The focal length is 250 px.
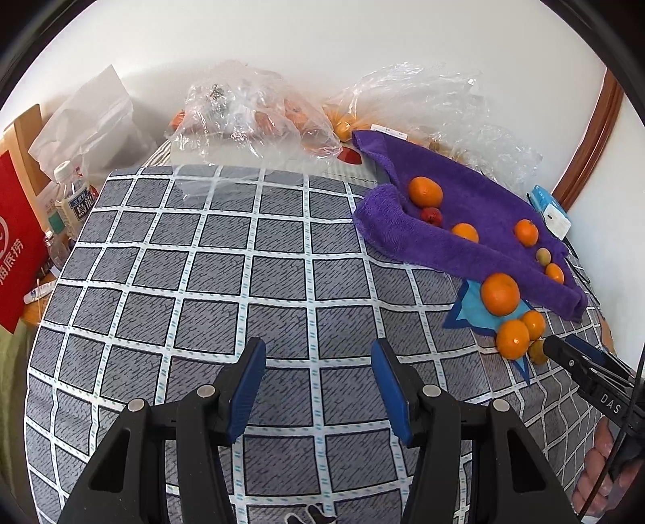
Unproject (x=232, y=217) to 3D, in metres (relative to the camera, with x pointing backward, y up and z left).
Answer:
(-0.185, 0.050, 0.069)

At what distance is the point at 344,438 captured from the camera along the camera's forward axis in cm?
11.1

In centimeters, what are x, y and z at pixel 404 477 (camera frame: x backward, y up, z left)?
(-9.7, -10.7, -4.7)

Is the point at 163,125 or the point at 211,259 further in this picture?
the point at 163,125

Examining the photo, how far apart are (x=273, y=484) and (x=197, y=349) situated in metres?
0.084

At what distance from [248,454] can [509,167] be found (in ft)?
1.949

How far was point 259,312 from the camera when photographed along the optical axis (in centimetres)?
14.6

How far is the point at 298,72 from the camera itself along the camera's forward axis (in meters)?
0.308

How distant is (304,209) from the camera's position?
0.673 feet

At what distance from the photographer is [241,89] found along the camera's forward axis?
0.738ft

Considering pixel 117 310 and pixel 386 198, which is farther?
pixel 386 198

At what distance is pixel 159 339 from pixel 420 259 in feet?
0.648

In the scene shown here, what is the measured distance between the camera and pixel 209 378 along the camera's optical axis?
0.379 feet

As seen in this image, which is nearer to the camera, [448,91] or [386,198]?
[386,198]

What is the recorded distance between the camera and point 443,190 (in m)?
0.293

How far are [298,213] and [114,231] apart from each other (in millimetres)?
162

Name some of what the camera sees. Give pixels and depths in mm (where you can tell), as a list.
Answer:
- checked cloth (202, 282): 148 mm
- fruit group (501, 293): 171 mm
- water bottle (71, 198)
- red bag (16, 242)

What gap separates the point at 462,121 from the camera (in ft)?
1.074
